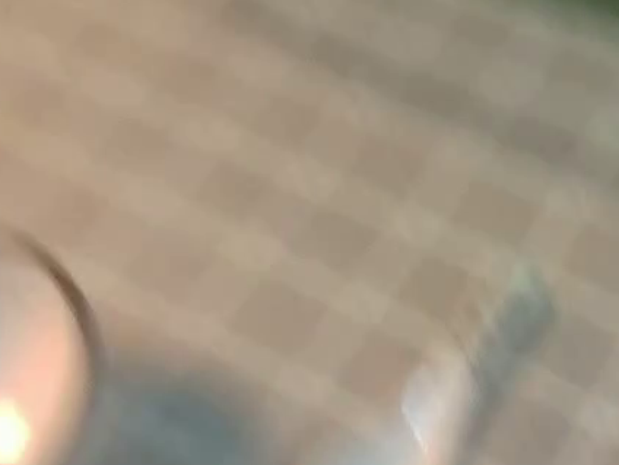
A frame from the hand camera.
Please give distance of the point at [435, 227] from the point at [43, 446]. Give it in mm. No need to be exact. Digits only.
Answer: 163
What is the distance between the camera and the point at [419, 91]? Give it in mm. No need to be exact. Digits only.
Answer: 523
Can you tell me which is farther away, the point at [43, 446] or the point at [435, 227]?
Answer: point at [435, 227]
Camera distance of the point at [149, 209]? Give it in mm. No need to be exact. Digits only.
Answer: 510
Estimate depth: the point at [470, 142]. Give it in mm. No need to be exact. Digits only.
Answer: 503
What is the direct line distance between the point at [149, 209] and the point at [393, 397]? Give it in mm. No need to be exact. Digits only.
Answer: 127
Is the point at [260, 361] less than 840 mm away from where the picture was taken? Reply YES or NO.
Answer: YES.
